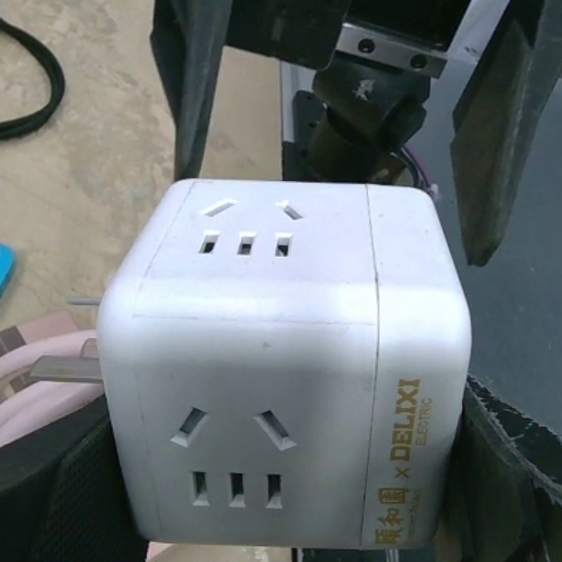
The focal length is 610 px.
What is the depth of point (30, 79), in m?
0.502
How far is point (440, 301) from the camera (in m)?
0.092
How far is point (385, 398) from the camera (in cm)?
9.3
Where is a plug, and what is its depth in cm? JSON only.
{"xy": [284, 321], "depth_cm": 9.0}
